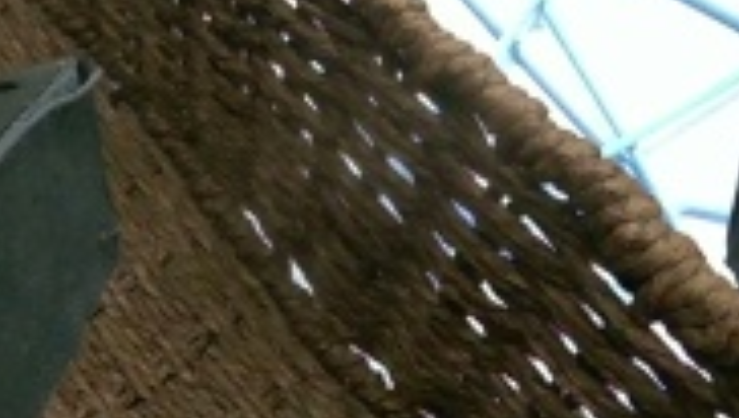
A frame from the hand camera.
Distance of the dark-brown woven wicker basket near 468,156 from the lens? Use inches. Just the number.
5.9
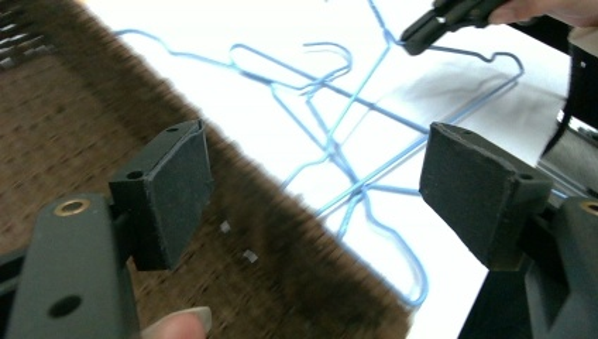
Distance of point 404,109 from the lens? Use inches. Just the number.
13.4
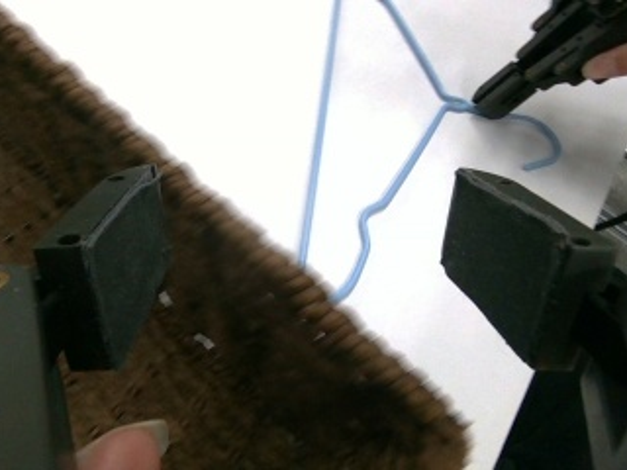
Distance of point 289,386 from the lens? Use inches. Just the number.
5.9
